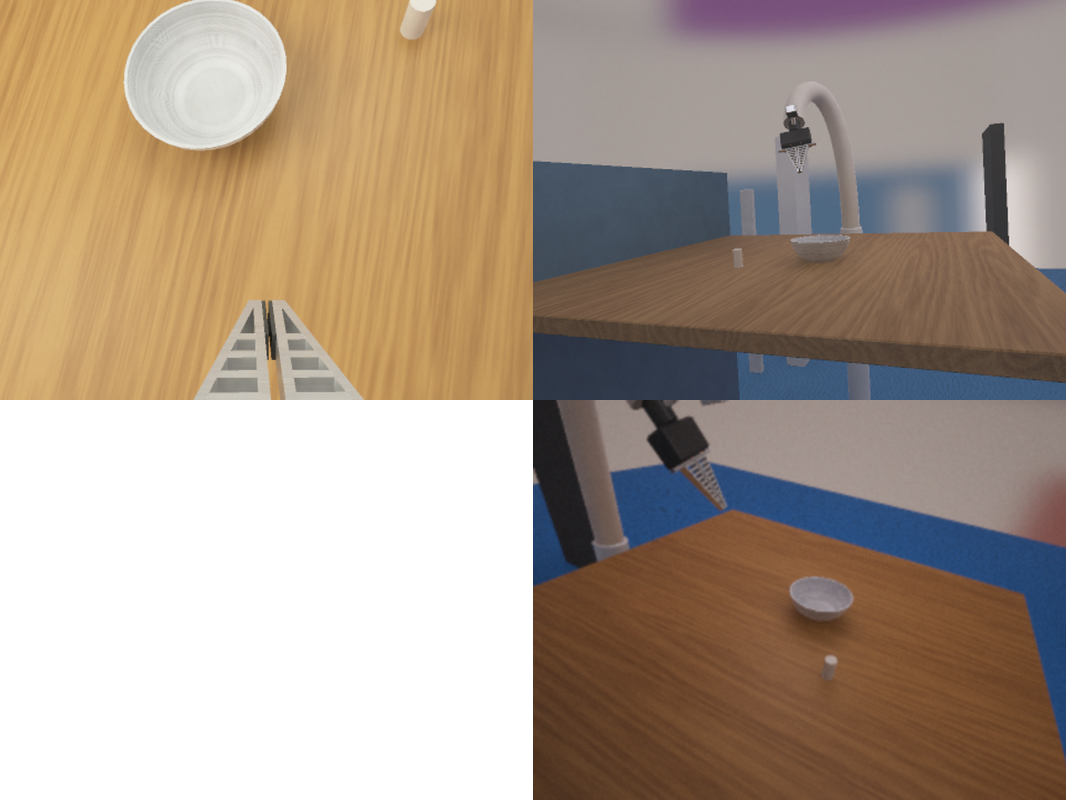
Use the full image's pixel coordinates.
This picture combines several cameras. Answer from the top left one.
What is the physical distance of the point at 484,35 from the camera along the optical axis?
446 millimetres

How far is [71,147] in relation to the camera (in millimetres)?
456

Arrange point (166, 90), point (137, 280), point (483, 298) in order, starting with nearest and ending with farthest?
point (483, 298) → point (137, 280) → point (166, 90)

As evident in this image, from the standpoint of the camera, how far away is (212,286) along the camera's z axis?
41.0 cm

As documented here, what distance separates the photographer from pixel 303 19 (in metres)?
0.47

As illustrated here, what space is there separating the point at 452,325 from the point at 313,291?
0.12 meters

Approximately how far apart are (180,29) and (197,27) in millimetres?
17

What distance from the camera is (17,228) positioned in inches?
17.31

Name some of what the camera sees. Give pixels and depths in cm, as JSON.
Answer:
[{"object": "bowl", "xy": [206, 74], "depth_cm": 45.8}, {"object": "cylinder", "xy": [416, 17], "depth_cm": 42.0}]

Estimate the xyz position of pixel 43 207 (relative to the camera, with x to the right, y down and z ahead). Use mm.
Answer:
(-228, 7, 443)

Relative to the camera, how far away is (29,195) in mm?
447

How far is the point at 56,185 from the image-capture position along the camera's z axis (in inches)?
17.61

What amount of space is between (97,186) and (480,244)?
363 mm

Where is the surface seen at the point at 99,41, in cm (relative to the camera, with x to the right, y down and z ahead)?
(-18.5, -17.6, 48.3)

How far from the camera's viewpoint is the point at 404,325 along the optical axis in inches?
15.34

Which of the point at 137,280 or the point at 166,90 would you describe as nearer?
the point at 137,280

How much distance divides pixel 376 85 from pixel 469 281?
0.20 metres
